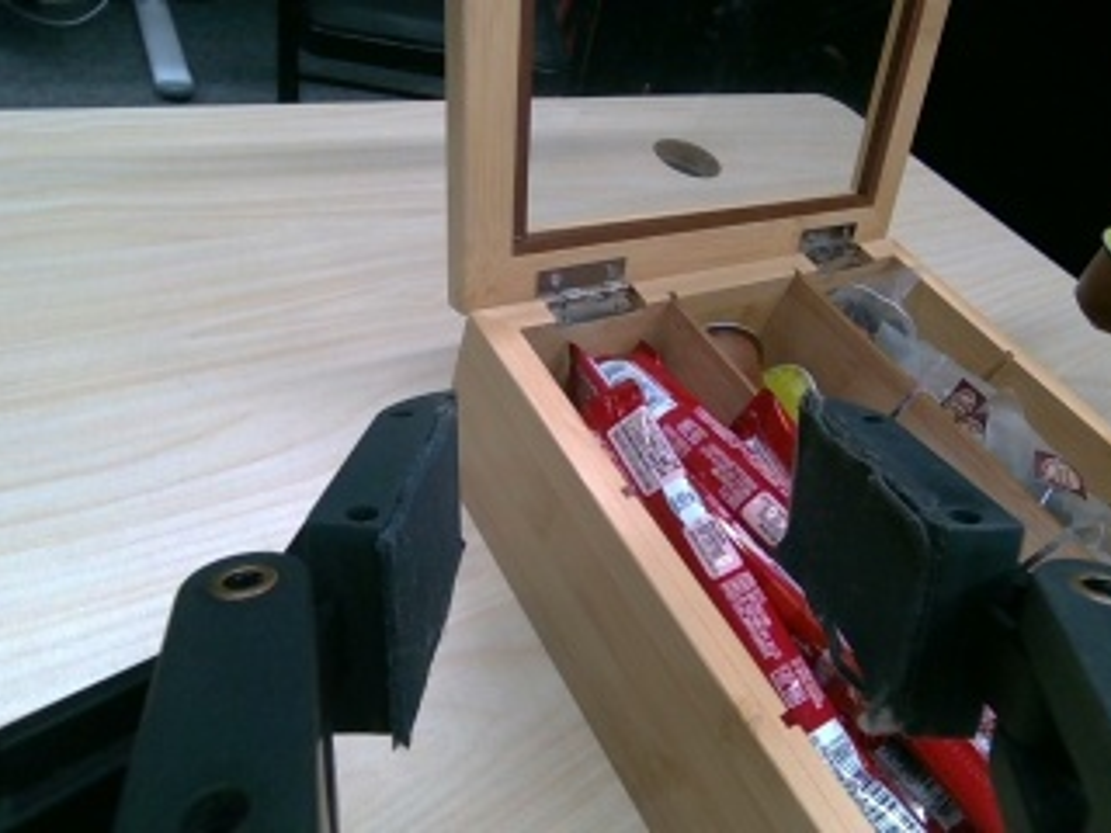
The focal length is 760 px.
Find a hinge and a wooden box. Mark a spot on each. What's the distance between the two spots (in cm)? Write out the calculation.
Hinge: at (588, 293), depth ≈ 26.7 cm
Wooden box: at (720, 772), depth ≈ 18.7 cm
Offset in the image plane ≈ 13.6 cm
Depth offset = 26.7 - 18.7 = 8.0 cm
Straight-line distance = sqrt(offset in the image plane^2 + depth offset^2) = sqrt(13.6^2 + 8.0^2) = 15.8 cm
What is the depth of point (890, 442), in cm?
9.2
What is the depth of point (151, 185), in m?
0.36
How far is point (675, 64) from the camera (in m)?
0.26
